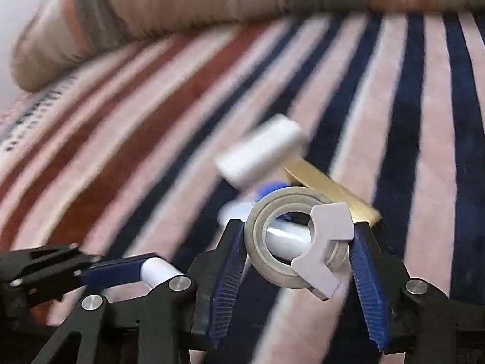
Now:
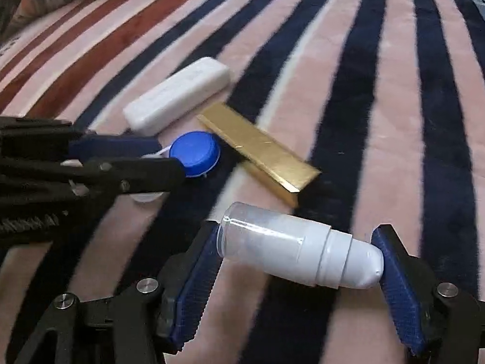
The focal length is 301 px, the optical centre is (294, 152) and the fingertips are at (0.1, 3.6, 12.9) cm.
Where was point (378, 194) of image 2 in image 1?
[423, 229]
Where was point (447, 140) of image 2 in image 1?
[475, 182]
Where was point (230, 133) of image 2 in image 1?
[312, 184]
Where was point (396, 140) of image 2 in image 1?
[436, 186]
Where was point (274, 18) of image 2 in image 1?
[330, 75]
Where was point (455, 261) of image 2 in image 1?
[476, 277]
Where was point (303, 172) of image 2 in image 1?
[371, 214]
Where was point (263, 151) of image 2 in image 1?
[338, 197]
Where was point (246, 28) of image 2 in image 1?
[307, 85]
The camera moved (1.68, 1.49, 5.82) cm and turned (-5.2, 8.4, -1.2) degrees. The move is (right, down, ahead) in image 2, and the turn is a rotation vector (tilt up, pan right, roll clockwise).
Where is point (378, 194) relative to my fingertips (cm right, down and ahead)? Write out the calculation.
In image 1: (423, 229)
Lens distortion: too large to triangulate
Depth ≈ 15.2 cm
Right of the camera ≈ 4.4 cm
Down from the camera ≈ 2.2 cm
Offset = (right, down, depth) − fingertips = (4.4, 2.2, 15.2) − (0.1, 3.6, 12.9) = (4.3, -1.4, 2.3) cm
Is that point where the fingertips would close? no
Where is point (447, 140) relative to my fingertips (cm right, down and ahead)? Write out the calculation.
In image 1: (475, 182)
Lens distortion: too large to triangulate
Depth ≈ 17.2 cm
Right of the camera ≈ 9.7 cm
Down from the camera ≈ -0.7 cm
Offset = (right, down, depth) − fingertips = (9.7, -0.7, 17.2) − (0.1, 3.6, 12.9) = (9.6, -4.3, 4.3) cm
Is that point where the fingertips would close? no
